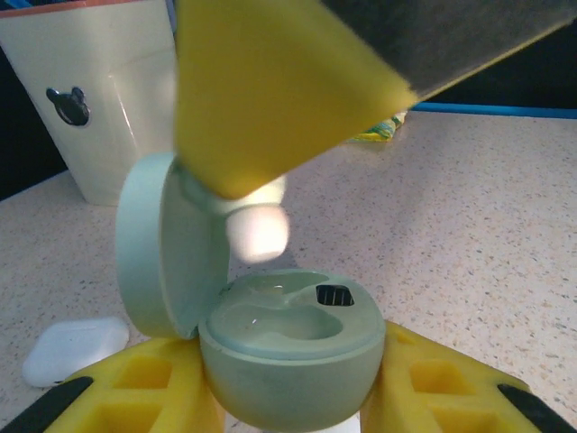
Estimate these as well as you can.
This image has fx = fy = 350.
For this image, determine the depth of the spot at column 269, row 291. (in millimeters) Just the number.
82
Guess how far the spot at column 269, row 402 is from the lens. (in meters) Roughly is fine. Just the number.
0.06
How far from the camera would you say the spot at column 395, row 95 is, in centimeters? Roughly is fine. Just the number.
4
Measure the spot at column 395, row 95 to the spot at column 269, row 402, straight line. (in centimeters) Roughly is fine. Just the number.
5
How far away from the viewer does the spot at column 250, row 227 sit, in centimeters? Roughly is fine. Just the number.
7
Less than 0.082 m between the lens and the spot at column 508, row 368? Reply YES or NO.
NO
